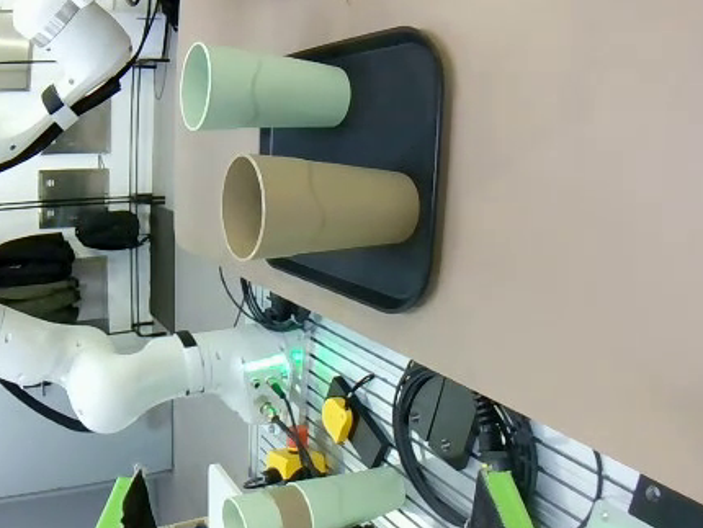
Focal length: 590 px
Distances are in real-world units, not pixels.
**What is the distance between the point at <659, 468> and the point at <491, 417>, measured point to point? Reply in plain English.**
Straight-line distance, the point at <659, 468> to the point at <491, 417>: 0.294 m.

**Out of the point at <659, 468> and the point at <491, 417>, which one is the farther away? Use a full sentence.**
Measured from the camera, the farther of the point at <659, 468> and the point at <491, 417> is the point at <491, 417>.

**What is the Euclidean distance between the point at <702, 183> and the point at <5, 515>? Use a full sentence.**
distance from the point at <702, 183> to the point at <5, 515> is roughly 4.918 m

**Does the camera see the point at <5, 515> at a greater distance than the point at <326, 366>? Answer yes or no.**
yes

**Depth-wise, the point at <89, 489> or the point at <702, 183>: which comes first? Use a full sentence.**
Comparing the point at <89, 489> with the point at <702, 183>, the nearer to the camera is the point at <702, 183>.

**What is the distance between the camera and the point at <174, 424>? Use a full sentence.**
In this image, the depth of the point at <174, 424> is roughly 4.161 m.

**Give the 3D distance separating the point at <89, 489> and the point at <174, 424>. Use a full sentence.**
Measured point to point, the point at <89, 489> and the point at <174, 424> are 0.889 m apart.

